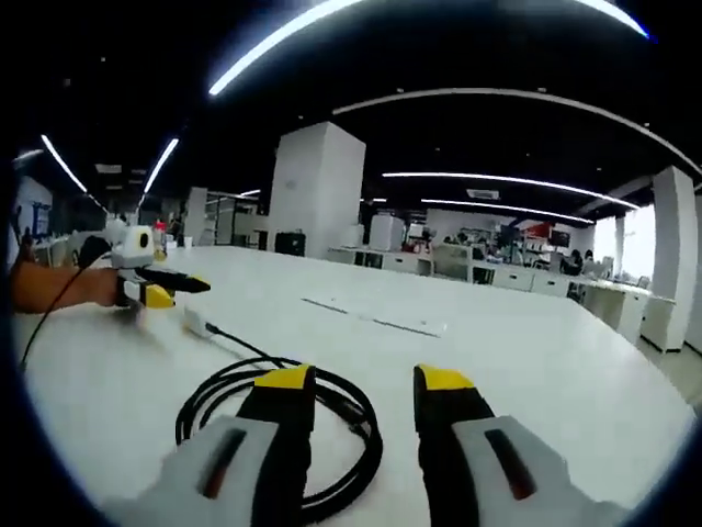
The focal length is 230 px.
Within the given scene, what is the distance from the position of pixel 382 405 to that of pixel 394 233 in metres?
2.534

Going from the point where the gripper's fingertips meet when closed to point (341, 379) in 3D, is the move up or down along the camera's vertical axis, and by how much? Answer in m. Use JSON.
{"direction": "down", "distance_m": 0.042}

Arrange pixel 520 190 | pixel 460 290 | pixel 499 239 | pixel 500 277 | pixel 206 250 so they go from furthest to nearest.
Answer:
1. pixel 499 239
2. pixel 520 190
3. pixel 500 277
4. pixel 206 250
5. pixel 460 290

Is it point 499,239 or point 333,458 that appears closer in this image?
point 333,458

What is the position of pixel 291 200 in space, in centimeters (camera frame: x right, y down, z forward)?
(-109.8, -101.8, 328.2)

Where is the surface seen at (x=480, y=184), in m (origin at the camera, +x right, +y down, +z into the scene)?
(2.700, -1.906, 4.609)

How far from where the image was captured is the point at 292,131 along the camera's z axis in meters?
3.320

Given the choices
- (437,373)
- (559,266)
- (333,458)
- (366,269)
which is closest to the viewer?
(437,373)

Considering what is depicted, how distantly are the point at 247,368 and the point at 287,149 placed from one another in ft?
12.653

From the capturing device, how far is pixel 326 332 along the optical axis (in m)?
0.340

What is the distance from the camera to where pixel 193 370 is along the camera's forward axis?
0.581 feet

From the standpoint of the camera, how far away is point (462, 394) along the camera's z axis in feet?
0.240

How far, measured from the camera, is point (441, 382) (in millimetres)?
84

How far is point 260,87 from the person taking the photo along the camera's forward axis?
6.801ft

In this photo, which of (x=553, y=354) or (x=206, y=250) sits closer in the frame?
(x=553, y=354)

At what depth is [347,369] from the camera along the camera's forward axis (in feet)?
0.793

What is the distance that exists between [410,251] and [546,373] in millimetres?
2805

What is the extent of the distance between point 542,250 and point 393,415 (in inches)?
257.53

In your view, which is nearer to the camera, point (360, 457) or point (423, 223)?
point (360, 457)

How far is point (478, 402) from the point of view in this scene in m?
0.067

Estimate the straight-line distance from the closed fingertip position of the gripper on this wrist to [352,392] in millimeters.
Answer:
66

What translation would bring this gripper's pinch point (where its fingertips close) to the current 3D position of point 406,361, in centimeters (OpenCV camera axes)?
(4.1, 6.1, 13.9)

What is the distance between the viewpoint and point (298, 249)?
3.023m

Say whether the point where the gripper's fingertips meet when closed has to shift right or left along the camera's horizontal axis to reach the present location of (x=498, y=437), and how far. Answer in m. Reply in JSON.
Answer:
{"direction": "right", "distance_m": 0.030}

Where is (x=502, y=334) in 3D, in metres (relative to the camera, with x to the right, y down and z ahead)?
(0.253, 0.121, 0.354)

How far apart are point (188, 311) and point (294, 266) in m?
0.722

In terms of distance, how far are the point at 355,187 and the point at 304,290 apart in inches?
134.77
